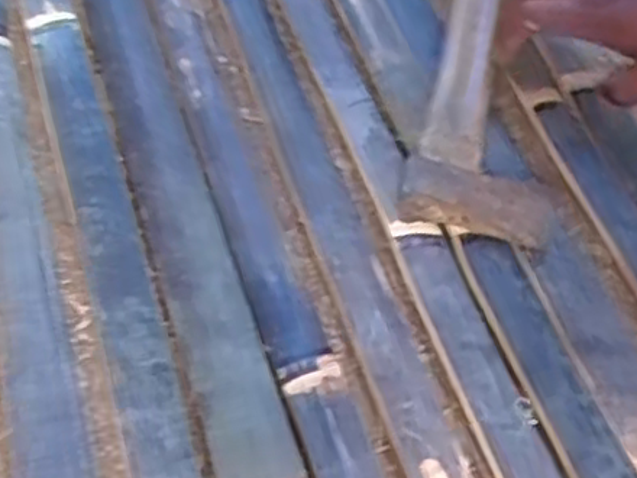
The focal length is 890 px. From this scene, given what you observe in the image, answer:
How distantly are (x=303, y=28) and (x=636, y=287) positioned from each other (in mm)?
285

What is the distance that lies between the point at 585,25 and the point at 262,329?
28.6 cm

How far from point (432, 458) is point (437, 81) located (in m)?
0.261

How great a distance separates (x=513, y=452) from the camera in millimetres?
483

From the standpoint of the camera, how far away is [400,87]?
2.055ft

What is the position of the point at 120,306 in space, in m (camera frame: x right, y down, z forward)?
(-0.110, 0.038, 0.489)

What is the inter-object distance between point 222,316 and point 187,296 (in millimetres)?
22

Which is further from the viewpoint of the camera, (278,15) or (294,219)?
(278,15)

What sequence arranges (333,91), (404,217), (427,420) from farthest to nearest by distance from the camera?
(333,91)
(404,217)
(427,420)

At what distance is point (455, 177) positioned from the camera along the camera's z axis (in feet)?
1.842

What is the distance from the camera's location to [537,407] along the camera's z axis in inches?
19.87

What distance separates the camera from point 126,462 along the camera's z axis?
17.41 inches

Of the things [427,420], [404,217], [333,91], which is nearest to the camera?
[427,420]

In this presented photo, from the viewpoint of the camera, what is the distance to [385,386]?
49.2cm

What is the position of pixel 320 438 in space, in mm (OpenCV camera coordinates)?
(0, 102, 470)

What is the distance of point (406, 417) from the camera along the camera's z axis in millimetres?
484

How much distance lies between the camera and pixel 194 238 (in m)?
0.514

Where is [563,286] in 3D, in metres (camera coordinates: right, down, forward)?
(0.141, 0.027, 0.554)

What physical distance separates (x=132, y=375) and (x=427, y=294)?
0.178 metres

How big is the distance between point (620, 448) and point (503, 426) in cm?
6.1

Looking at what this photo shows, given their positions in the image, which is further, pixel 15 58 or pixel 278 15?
pixel 278 15

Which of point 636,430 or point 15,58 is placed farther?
point 15,58

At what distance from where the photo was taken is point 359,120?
604 millimetres
